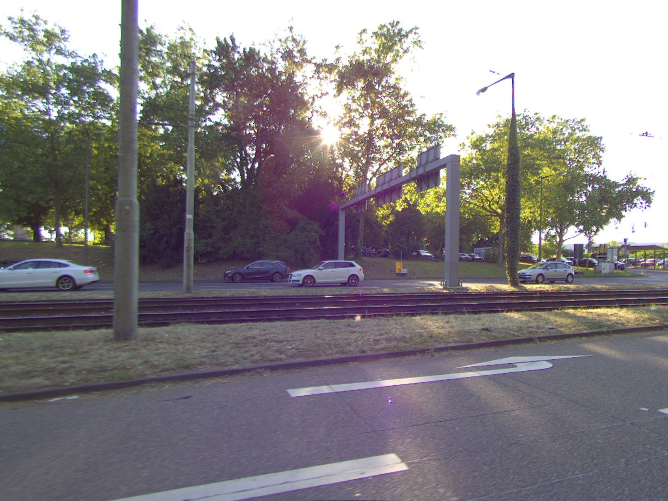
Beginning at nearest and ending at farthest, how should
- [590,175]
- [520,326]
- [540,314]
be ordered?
[520,326] → [540,314] → [590,175]

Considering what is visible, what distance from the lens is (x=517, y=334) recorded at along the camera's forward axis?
274 inches

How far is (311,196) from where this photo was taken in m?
39.5

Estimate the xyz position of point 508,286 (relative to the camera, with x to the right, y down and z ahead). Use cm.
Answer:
(779, 153, 1796)

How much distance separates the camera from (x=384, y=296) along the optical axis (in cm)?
1357

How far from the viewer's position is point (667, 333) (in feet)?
23.6

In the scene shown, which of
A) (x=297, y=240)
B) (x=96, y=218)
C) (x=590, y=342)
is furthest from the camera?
(x=96, y=218)

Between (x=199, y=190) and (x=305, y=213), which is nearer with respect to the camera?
(x=199, y=190)

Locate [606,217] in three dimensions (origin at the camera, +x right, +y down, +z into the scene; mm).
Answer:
(32492, -3814, 47479)

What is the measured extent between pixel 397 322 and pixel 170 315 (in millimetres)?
4325

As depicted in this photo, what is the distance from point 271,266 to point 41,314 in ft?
64.4

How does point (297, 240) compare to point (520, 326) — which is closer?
point (520, 326)

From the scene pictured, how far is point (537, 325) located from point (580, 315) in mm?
1524

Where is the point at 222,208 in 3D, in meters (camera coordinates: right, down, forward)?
(-9.29, -3.36, 34.84)

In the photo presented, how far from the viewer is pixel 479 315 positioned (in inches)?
314

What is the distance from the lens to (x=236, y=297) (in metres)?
12.2

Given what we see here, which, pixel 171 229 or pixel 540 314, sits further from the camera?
pixel 171 229

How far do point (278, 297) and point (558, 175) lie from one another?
4128 centimetres

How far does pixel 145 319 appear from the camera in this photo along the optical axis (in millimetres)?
8327

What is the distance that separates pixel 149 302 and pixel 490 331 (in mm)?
8914

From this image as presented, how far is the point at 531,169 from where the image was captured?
37.7 meters

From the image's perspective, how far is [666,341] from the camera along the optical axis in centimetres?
679

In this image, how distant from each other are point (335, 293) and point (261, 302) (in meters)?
3.30
